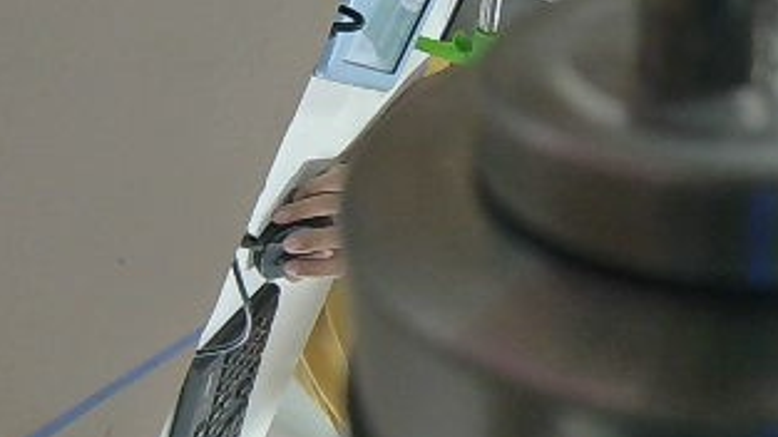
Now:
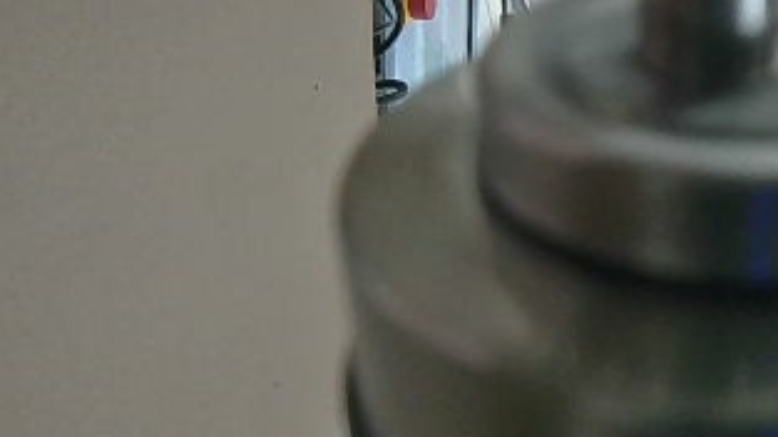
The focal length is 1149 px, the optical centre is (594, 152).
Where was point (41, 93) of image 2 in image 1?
out of view
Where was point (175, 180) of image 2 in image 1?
[116, 38]
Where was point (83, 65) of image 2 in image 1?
out of view
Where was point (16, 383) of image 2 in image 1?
out of view
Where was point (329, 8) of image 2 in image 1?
out of view
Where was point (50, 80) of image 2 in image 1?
out of view
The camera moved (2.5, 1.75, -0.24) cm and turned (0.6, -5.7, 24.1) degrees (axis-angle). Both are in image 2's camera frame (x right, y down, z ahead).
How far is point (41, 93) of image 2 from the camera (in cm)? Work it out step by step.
Same point in image 1: out of view, so can't triangulate
Depth ≈ 34.7 cm
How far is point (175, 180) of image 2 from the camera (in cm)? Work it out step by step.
Same point in image 1: (116, 38)
Lens distortion: small
With the camera's turn undone = (116, 38) rotated by (-0.6, 5.7, -24.1) degrees = (240, 228)
Shift in x = 240 - 175 = 65 px
Pixels from centre = 240 - 594 = -354 px
Depth = (focal length · move right - pixels from centre · move ahead) / shift = (1149 · 2.5 - (-354) · (-0.24)) / 65 = (2872.5 - 84.96) / 65 = 2787.54 / 65 = 42.9 cm
